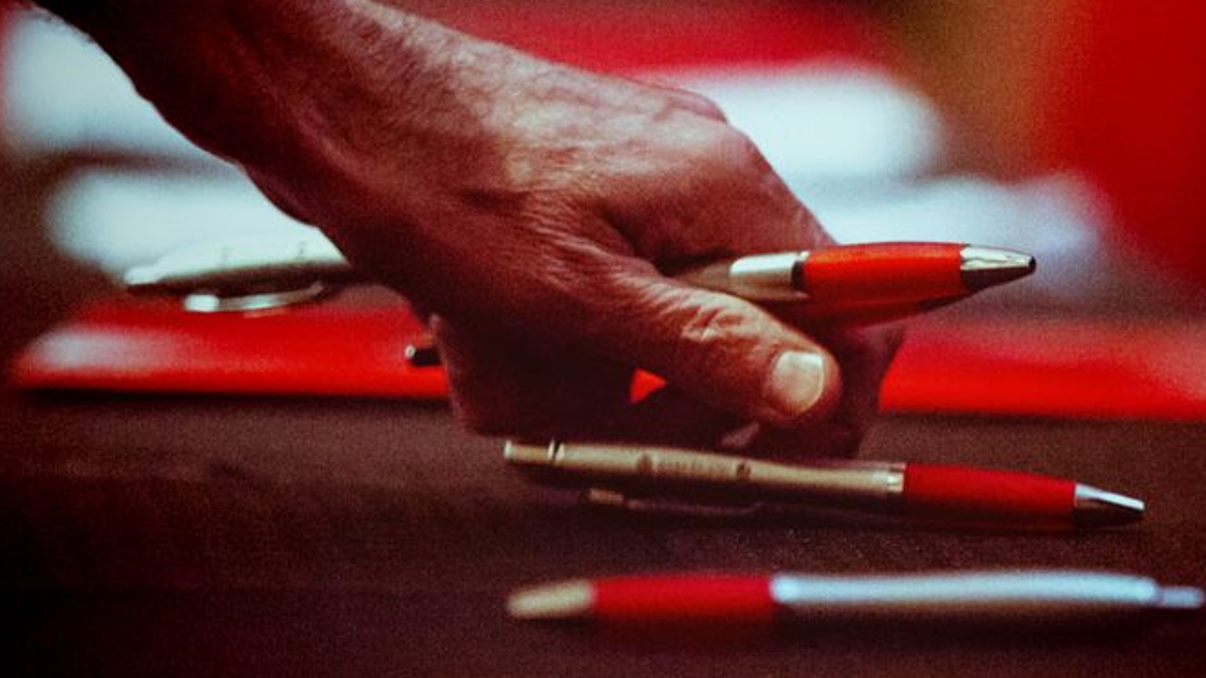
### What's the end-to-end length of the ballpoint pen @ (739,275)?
I'd guess 144mm.

